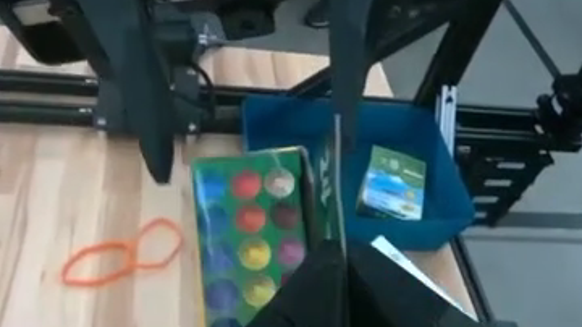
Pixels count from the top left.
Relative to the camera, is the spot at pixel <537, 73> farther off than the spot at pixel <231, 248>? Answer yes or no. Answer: yes
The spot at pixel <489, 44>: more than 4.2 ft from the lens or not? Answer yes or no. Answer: yes
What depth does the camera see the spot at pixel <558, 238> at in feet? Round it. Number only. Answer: 6
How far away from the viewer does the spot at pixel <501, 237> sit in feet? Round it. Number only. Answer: 6
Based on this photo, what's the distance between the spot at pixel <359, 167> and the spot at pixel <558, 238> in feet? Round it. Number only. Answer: 5
